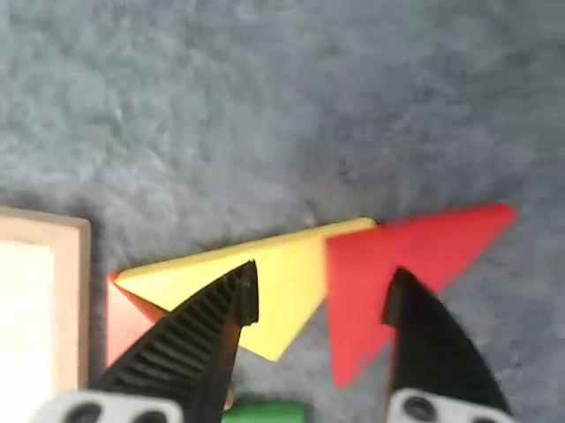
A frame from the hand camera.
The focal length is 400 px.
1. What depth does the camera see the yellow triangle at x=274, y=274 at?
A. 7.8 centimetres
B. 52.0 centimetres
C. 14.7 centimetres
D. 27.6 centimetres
C
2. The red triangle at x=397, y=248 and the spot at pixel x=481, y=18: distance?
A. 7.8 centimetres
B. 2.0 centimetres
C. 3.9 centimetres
A
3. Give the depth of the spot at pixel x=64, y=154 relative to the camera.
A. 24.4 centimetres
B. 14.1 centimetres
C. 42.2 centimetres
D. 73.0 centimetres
B
